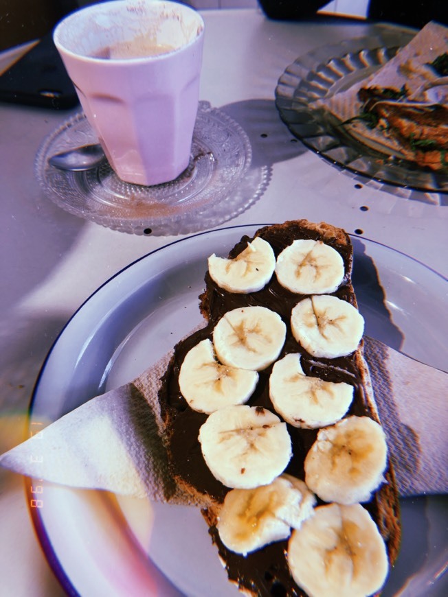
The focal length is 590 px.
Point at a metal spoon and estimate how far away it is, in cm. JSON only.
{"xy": [78, 158], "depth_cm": 35.6}
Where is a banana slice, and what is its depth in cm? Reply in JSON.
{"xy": [264, 514], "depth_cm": 22.0}
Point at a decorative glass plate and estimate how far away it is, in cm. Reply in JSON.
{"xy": [165, 202], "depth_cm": 33.9}
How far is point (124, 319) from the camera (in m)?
0.280
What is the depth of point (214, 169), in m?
0.356
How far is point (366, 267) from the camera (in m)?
0.294
